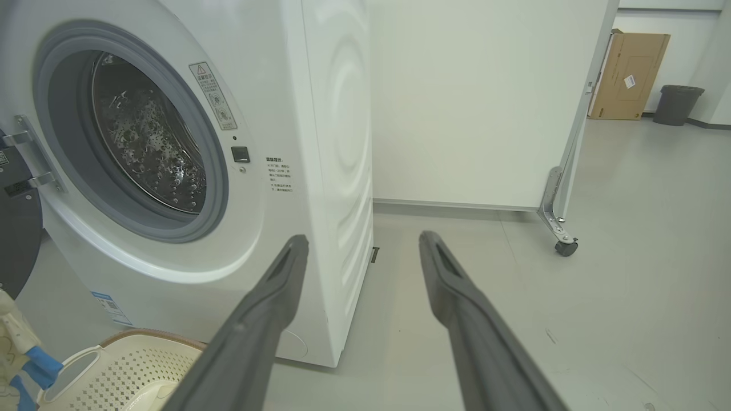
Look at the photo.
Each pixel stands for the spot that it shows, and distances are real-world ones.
Operator: How far from the spot at pixel (492, 140) is the spot at pixel (212, 203)?
Robot: Approximately 32.9 inches
Operator: How far does the camera sit from the spot at pixel (492, 140)?
Robot: Approximately 36.0 inches
Operator: Estimate how far from the lens the spot at pixel (212, 203) is.
Robot: Approximately 16.6 inches
Operator: I'm trying to tell which is farther from the camera, the spot at pixel (440, 276) or the spot at pixel (477, 40).
Robot: The spot at pixel (477, 40)
Operator: What depth would a depth sensor at the camera report for the spot at pixel (248, 94)?
Robot: Approximately 12.2 inches
